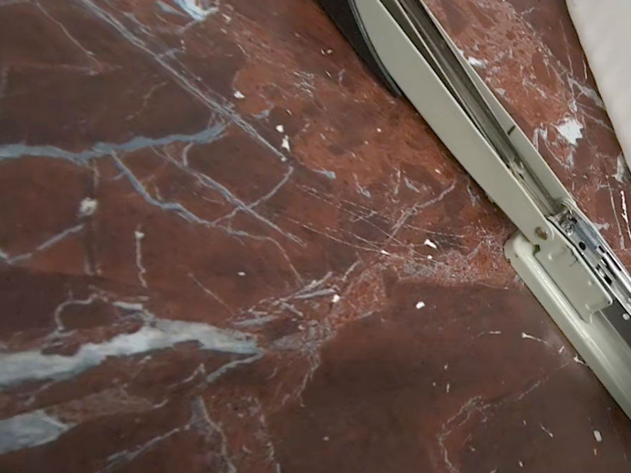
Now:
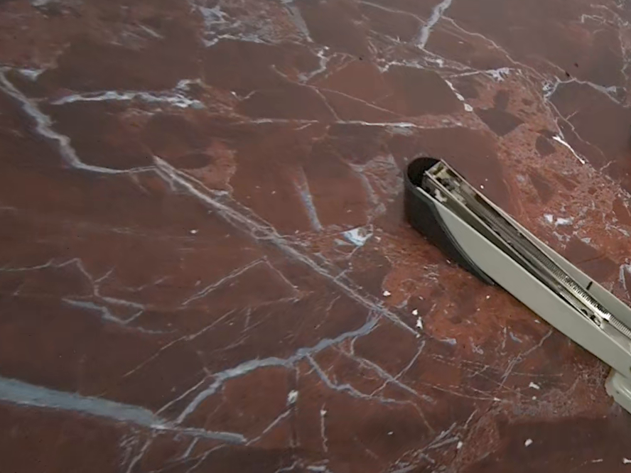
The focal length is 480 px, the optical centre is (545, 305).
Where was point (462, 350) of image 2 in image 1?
[344, 188]
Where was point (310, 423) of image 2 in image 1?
[118, 246]
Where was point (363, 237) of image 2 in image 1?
[203, 10]
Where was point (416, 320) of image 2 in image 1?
[282, 139]
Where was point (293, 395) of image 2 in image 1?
[89, 204]
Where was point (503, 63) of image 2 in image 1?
out of view
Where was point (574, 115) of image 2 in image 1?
out of view
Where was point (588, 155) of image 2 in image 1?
out of view
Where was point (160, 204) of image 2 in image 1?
out of view
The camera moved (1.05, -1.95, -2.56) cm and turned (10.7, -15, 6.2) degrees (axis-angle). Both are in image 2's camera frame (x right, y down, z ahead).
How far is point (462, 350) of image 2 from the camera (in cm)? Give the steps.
Same point in image 1: (344, 188)
Lens distortion: small, but non-square pixels can throw off triangulation
Depth by eye ≈ 22.5 cm
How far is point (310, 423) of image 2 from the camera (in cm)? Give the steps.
Same point in image 1: (118, 246)
Lens distortion: small, but non-square pixels can throw off triangulation
Depth by eye ≈ 18.7 cm
